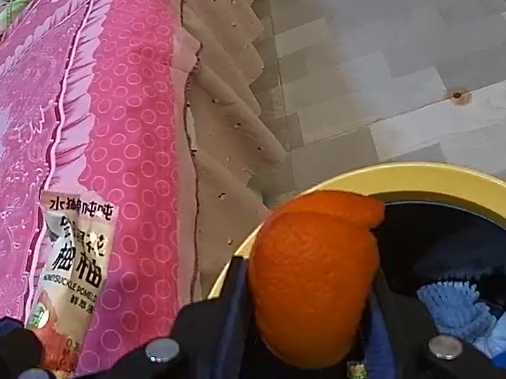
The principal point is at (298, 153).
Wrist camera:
Compute the position of the orange peel relative to the camera in metres. Axis convention: x right, y down, z forward.
(0.003, 0.029, 0.104)
Give me the signed offset of the wrapper from the camera along each of the axes x right, y down, z forward, in metres.
(-0.101, 0.038, 0.174)
